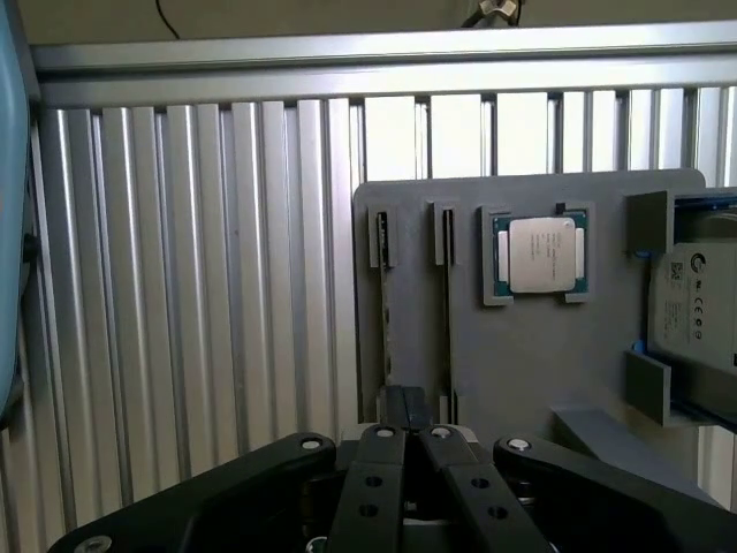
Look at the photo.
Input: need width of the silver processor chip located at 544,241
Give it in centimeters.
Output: 3.7 centimeters
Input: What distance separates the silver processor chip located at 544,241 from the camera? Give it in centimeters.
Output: 25.7 centimeters
